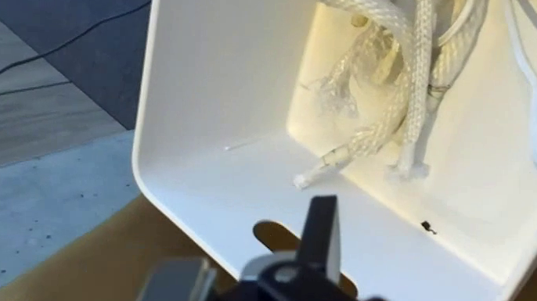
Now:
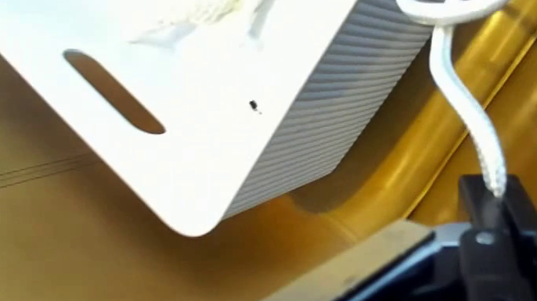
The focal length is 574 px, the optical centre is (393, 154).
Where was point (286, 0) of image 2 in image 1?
[444, 126]
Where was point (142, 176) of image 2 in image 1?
out of view
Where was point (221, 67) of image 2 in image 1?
[389, 195]
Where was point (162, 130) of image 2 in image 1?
[356, 294]
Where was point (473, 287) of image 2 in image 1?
on the gripper
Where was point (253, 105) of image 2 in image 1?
[425, 225]
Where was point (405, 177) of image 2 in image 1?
out of view
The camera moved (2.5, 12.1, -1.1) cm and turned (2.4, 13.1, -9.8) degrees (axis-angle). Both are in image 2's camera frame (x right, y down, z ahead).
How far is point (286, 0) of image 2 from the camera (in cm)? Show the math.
Match in image 1: (444, 126)
Lens distortion: small
With the camera's turn undone = (444, 126) rotated by (-2.4, -13.1, 9.8) degrees = (315, 148)
Shift in y = 148 - 0 = 148 px
Pixels from centre = 148 - 154 = -6 px
Depth = (focal length * move down - pixels from centre * move ahead) / shift = (574 * 12.1 - (-6) * (-1.1)) / 148 = (6945.4 - 6.6) / 148 = 6938.8 / 148 = 46.9 cm
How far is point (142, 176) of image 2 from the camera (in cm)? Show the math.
Match in image 1: out of view, so can't triangulate
Depth by eye ≈ 33.7 cm
